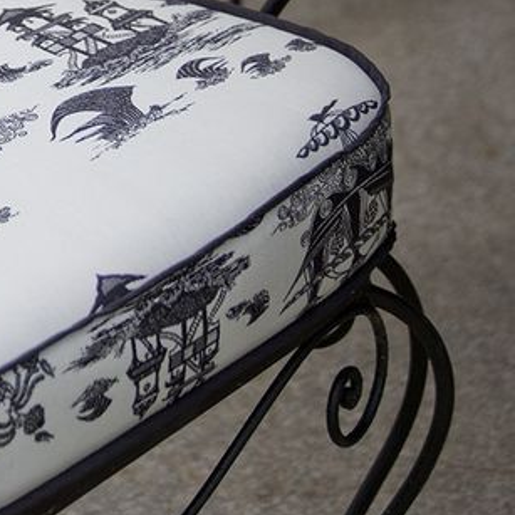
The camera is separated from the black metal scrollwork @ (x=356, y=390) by 195.2 centimetres.
